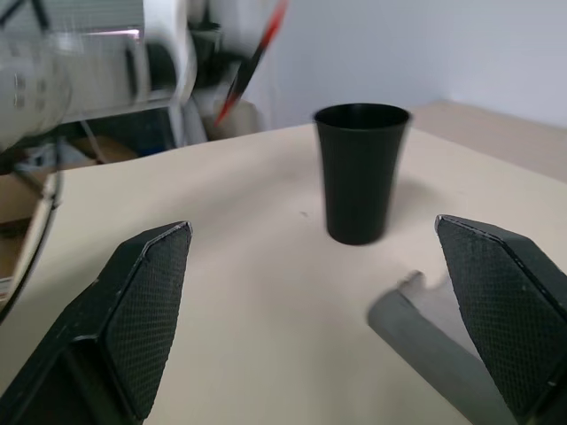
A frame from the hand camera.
distance camera to point (322, 260)	0.308 m
spatial distance point (395, 290) to point (99, 373)	0.202 m
deeper of point (99, 373) and point (378, 224)	point (378, 224)
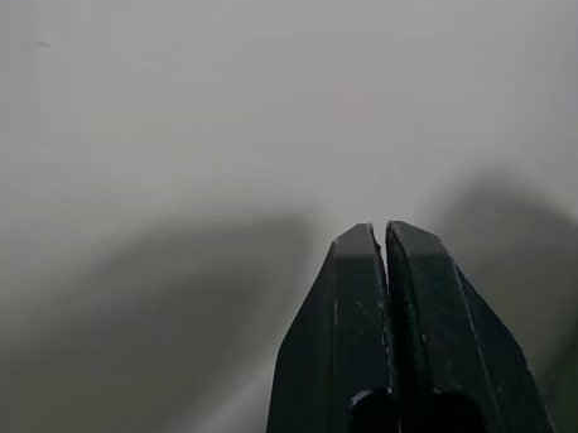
distance camera to point (282, 258)	0.110 m
spatial distance point (369, 323) to point (375, 301)	0.005 m
deeper of point (436, 309) and point (189, 203)	point (189, 203)
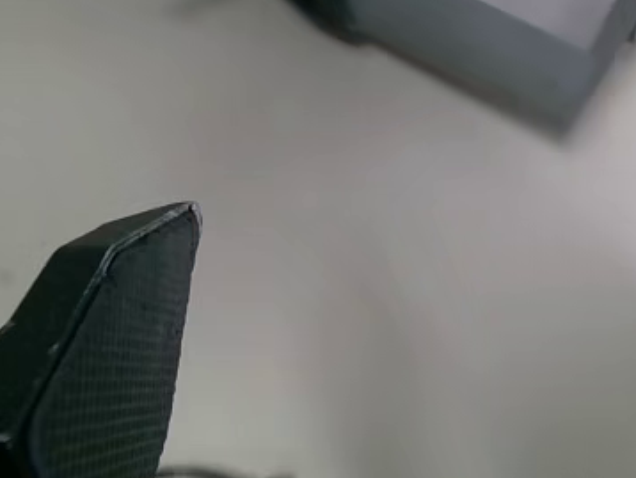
distance camera to point (137, 294)	0.080 m
spatial distance point (123, 423) to point (61, 308)	0.015 m
deeper of point (123, 423) and point (560, 128)	point (560, 128)
